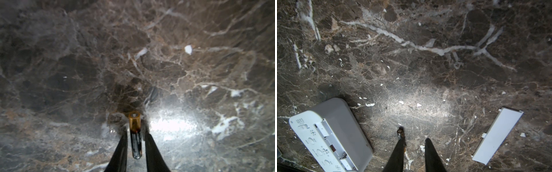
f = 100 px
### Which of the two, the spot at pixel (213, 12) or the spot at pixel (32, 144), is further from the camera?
The spot at pixel (32, 144)

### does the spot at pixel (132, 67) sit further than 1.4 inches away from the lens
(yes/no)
Yes

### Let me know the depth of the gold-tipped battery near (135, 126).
3.3 inches

